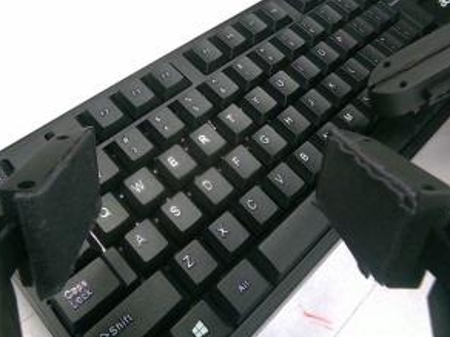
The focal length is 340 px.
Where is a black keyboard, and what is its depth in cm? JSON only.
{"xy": [211, 236], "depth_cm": 13.9}
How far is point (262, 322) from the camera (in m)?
0.132
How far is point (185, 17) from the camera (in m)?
0.225
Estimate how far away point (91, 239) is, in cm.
13.5
